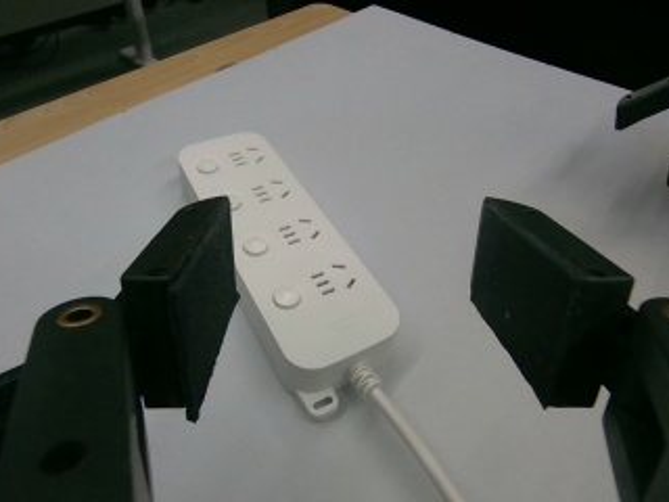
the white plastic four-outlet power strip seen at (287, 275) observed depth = 25.6 centimeters
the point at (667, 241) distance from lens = 34.2 centimeters
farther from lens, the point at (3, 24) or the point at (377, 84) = The point at (3, 24)
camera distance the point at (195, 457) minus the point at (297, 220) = -7.1 centimeters
